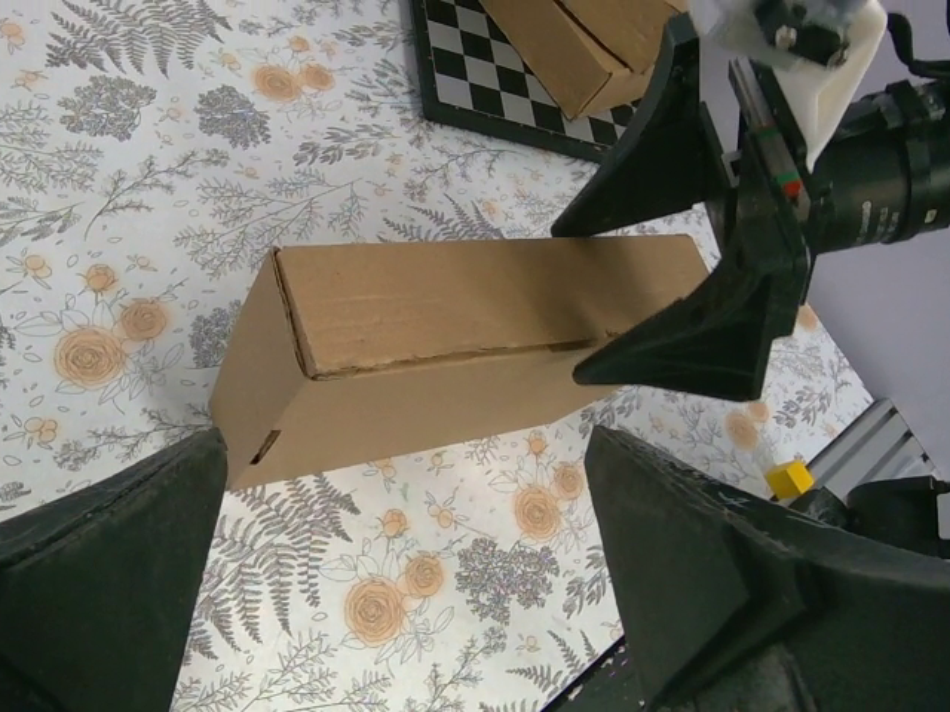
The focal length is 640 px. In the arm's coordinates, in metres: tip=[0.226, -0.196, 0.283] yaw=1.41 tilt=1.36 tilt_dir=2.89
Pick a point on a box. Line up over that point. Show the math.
Box: at (407, 347)
Going straight down, the gripper lands at: (224, 585)
Offset right in the picture ≈ 0.036 m
Offset up in the picture ≈ 0.074 m
Picture right, in the arm's axes = (cos(yaw), sin(yaw)) = (cos(1.41), sin(1.41)) = (0.160, 0.987)
Picture up, in the arm's axes = (-sin(yaw), cos(yaw)) = (-0.987, 0.160)
Move = offset right × picture right + offset up × picture up = 0.036 × (0.160, 0.987) + 0.074 × (-0.987, 0.160) = (-0.067, 0.047) m
New position = tip + move = (0.226, -0.196) + (-0.067, 0.047) = (0.159, -0.149) m
Distance to move = √((-0.067)² + 0.047²) = 0.082 m
Lined up before moving (within 0.02 m)? 0.082 ≥ 0.02, so no
